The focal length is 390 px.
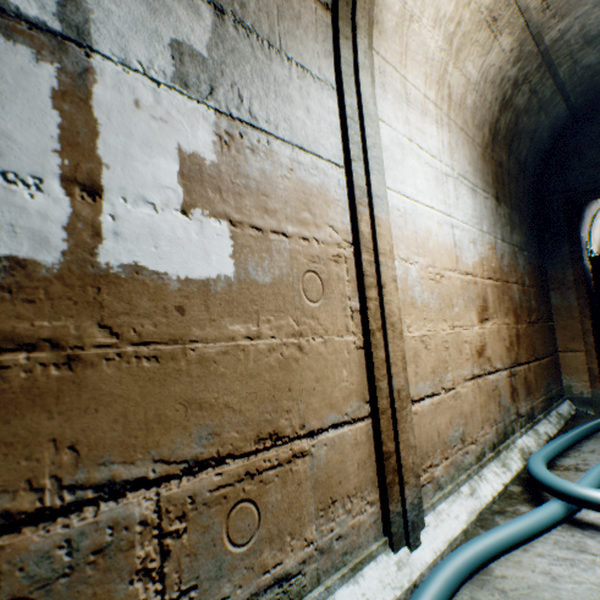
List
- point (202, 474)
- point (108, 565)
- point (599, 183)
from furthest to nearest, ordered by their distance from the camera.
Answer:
point (599, 183), point (202, 474), point (108, 565)

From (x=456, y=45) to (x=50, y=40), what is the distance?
2.46 meters

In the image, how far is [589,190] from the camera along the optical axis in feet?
13.1

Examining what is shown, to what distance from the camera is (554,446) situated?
2540 mm

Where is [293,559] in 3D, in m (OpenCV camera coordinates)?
(-0.02, 0.75, 1.09)

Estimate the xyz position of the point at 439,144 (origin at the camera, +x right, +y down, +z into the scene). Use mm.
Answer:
(835, -928, 2440)

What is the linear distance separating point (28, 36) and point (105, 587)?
1117mm

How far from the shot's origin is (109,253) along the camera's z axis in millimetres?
850

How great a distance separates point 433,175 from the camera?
2303 millimetres

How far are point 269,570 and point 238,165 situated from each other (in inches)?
45.3

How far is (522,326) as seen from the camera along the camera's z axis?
10.7 feet

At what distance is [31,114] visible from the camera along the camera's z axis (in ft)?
2.57

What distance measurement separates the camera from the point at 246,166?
120cm

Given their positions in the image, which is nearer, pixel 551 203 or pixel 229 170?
pixel 229 170

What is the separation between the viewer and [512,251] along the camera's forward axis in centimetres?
336

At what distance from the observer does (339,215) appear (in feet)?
5.03

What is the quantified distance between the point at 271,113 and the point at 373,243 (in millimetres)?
621

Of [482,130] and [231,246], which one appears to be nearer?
[231,246]

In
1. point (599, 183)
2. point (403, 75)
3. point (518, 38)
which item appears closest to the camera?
point (403, 75)

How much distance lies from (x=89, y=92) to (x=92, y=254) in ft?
1.22

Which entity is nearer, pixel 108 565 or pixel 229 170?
pixel 108 565

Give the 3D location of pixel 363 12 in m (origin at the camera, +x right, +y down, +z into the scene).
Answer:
(0.27, -1.22, 1.75)

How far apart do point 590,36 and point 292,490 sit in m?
3.96
